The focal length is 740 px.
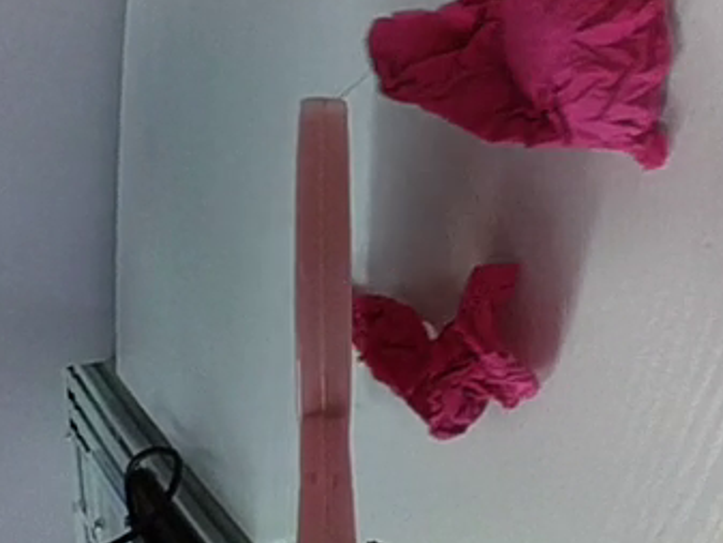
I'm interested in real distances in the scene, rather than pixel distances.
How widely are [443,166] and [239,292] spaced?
144 millimetres

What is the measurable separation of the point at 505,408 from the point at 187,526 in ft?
0.825

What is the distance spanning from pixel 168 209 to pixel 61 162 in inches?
3.98

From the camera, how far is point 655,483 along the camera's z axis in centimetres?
17.7

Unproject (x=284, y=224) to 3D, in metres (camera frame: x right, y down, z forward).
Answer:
(-0.031, -0.019, 0.297)

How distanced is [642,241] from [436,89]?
0.062 metres

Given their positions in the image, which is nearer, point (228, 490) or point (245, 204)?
point (245, 204)

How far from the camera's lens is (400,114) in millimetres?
232

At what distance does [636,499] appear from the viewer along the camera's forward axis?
0.182 m

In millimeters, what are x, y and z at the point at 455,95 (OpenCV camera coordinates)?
(23, -42, 171)

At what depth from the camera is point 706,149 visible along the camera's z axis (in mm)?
154

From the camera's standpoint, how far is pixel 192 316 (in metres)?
0.381

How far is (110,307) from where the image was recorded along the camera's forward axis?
493 millimetres

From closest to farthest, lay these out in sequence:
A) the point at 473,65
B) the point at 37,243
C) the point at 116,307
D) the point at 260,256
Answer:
the point at 473,65 → the point at 260,256 → the point at 37,243 → the point at 116,307

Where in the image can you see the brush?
(325,338)

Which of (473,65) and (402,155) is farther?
(402,155)

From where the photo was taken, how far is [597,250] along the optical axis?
0.183m

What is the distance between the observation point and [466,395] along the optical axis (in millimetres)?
211
